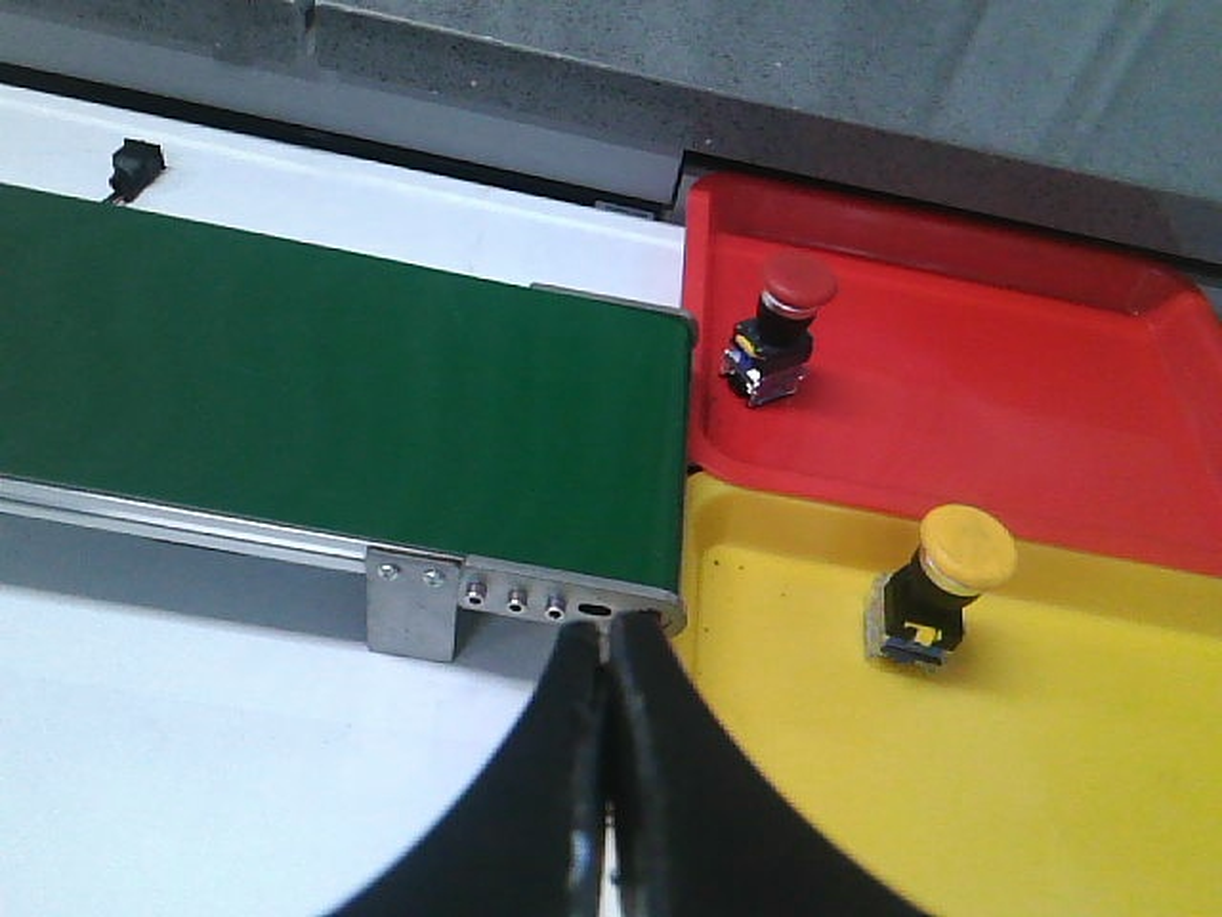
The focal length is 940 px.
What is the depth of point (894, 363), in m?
0.541
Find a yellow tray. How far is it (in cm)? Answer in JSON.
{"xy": [1037, 778], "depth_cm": 38.1}
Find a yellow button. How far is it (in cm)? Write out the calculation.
Location: (969, 554)
Endpoints: (921, 550), (1014, 550)
Size in the image = 1014 - 921 = 93 px
Physical size ≈ 3.6 cm
Distance = focal length · physical size / size in the image = 940 · 3.6 / 93 = 36.4 cm
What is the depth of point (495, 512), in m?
0.342
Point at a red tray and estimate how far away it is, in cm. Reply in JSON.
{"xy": [1028, 377], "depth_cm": 55.0}
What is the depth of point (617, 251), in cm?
57.1
